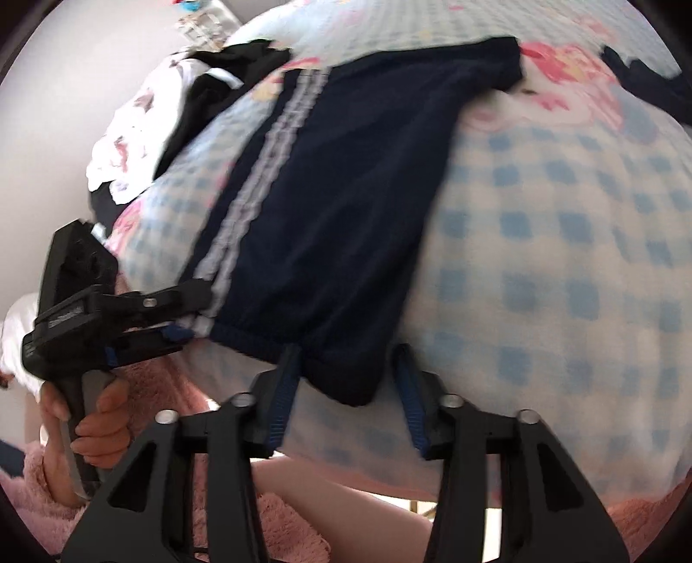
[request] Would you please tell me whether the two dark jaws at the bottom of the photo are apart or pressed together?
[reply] Apart
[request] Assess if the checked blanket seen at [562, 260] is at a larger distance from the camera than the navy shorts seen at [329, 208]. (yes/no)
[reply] No.
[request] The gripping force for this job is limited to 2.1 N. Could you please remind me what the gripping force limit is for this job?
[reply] 2.1 N
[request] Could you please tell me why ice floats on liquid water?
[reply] Ice floats because water expands as it freezes, making ice less dense than liquid water.
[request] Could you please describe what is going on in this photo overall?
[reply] A dark navy garment with white stripes lies on a blue and white checked cloth with pink floral patches, with gripper jaws at its near edge. A hand holds a black handle on the left, and more black and white fabric lies in the background.
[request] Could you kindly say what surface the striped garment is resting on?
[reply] It is resting on a light blue and white checked cloth with pink floral patches.
